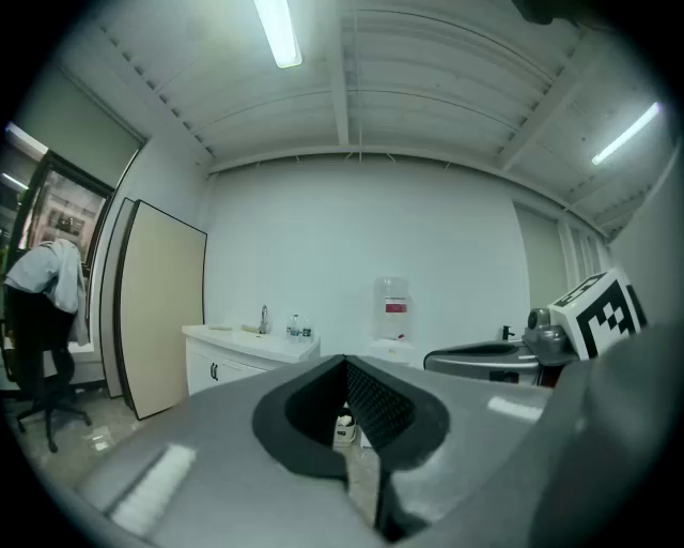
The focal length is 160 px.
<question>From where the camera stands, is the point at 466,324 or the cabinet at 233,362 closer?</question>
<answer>the cabinet at 233,362</answer>
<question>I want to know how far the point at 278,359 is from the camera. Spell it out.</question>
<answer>eighty-three centimetres</answer>
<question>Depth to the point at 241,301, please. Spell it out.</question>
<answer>one hundred forty-five centimetres</answer>
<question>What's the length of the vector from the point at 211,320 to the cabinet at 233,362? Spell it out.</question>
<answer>ninety-one centimetres</answer>
